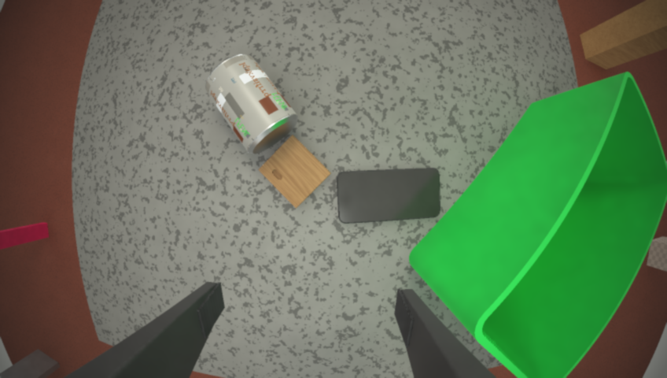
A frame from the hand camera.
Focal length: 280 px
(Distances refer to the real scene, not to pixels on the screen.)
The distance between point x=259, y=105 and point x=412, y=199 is 22.7cm.
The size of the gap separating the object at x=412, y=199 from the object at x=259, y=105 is 8.3cm.
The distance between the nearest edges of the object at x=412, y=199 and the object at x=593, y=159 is 0.9cm.
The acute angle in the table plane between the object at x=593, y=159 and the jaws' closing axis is 47 deg.
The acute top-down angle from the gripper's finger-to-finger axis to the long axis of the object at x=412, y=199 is 4 deg.
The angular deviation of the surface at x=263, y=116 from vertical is 80 deg.
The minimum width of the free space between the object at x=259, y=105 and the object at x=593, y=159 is 22.9cm.
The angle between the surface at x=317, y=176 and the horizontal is 0 deg.
